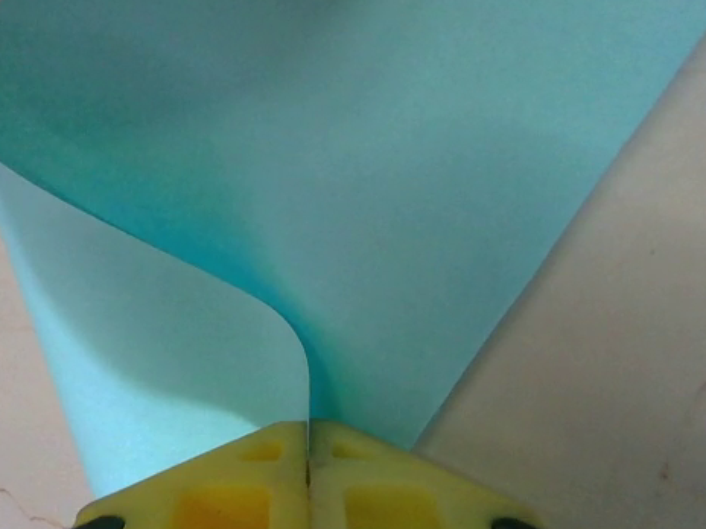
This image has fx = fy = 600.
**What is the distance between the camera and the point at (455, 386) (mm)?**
89

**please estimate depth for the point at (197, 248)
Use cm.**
9.8

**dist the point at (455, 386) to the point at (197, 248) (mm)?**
46

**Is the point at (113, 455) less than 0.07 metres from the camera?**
nope

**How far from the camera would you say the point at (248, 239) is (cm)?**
9.3

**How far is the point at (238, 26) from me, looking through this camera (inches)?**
3.4

